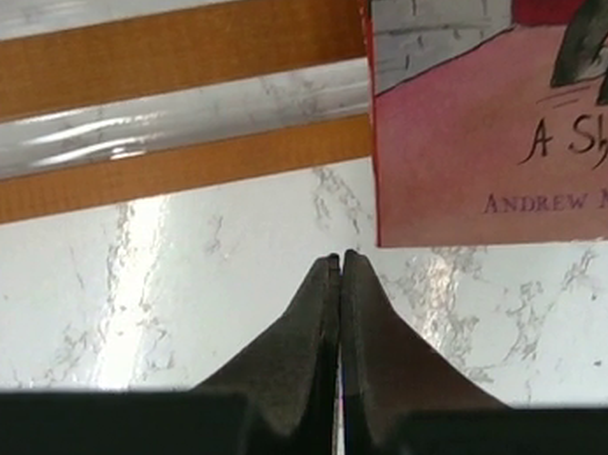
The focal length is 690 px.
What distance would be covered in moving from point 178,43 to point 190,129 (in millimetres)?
144

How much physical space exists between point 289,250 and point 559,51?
0.226 meters

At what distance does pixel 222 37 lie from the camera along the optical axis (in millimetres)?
172

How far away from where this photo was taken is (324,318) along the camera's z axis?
10.6 cm

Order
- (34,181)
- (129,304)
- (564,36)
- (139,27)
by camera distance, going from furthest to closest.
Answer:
(129,304)
(34,181)
(139,27)
(564,36)

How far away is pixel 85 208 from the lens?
32.0cm

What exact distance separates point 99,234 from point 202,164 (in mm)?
68

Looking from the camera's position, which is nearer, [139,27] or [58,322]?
[139,27]

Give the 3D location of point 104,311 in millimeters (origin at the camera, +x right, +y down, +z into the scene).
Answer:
(-98, 41, 350)

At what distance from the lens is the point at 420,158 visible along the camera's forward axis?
0.137 metres

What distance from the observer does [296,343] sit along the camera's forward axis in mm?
97

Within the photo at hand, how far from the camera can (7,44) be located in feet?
0.558

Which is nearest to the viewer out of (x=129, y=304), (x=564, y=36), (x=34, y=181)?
(x=564, y=36)

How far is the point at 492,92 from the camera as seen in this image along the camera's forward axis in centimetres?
13.5

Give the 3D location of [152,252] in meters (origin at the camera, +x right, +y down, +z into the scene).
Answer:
(-0.074, 0.012, 0.345)

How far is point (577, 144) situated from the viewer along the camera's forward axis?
135 millimetres

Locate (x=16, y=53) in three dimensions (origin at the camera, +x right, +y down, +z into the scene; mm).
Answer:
(-70, -43, 171)

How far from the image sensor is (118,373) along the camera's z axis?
357 millimetres

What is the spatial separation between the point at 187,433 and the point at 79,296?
33.1cm

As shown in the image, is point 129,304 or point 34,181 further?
point 129,304

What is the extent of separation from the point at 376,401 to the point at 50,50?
0.134m

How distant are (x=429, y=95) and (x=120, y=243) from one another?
0.787ft

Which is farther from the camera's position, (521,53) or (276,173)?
(276,173)
